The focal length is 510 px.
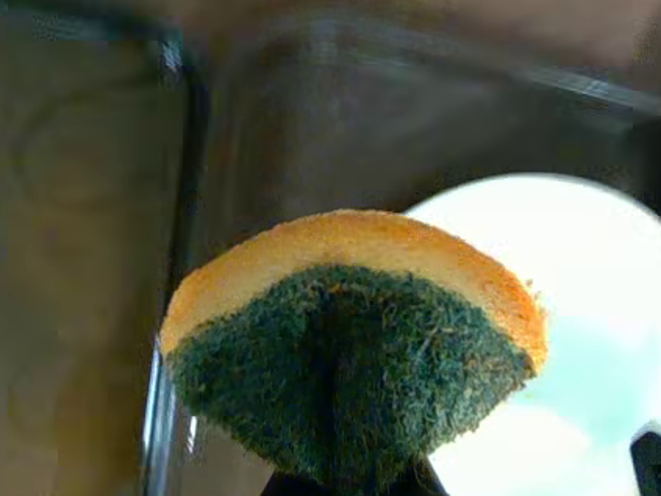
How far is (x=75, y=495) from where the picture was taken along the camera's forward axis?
0.779 ft

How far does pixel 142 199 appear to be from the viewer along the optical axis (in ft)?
0.674

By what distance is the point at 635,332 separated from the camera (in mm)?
239

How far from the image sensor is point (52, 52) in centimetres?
18.5

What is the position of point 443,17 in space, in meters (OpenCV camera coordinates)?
(0.047, -0.096, 0.209)

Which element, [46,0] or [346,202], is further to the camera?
[346,202]

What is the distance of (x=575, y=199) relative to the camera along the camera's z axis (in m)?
0.207

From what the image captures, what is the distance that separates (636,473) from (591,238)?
0.384ft

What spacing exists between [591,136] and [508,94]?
50mm

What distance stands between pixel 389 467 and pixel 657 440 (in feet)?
0.769

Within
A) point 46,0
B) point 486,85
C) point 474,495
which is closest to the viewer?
point 46,0

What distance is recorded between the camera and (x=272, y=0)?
196mm

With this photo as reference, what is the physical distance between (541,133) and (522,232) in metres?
0.050

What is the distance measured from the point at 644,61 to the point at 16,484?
1.141 feet

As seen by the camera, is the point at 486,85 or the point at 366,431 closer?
the point at 366,431

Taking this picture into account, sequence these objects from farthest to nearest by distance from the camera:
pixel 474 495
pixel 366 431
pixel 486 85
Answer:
pixel 474 495 > pixel 486 85 > pixel 366 431

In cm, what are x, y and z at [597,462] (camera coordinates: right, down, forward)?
(14.1, 11.3, 25.7)

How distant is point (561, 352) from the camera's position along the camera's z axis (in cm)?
24.7

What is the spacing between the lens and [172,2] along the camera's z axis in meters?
0.190

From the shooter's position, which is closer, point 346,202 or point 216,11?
point 216,11

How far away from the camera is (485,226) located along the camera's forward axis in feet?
0.704

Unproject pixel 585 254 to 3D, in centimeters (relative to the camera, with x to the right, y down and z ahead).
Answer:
(11.6, 0.3, 22.3)

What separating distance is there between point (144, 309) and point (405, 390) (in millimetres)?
174
